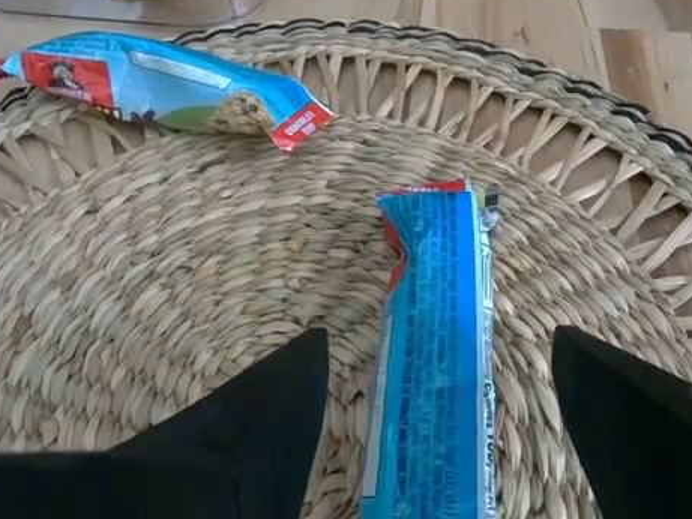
Q: how far apart the wicker tray at x=132, y=291 and the blue granola bar at x=428, y=351
(1) 2 inches (2) 4 inches
A: 2
Q: What's the z-distance of the blue granola bar at x=428, y=351 from the camera?
(1) 5 inches (2) 10 inches (3) 20 inches
A: 1
Q: Find the distance between the wicker tray at x=132, y=291 and the camera.
(1) 18 inches (2) 7 inches (3) 11 inches
A: 2
Q: I'd like the distance from the camera to point x=400, y=381.
(1) 5 inches (2) 3 inches
A: 1
Q: Camera distance of point x=21, y=326?
(1) 20 inches (2) 6 inches (3) 11 inches
A: 2
Q: Please tell me the depth of point x=156, y=44 as seen from the camera.
(1) 14 inches (2) 8 inches (3) 4 inches
A: 2
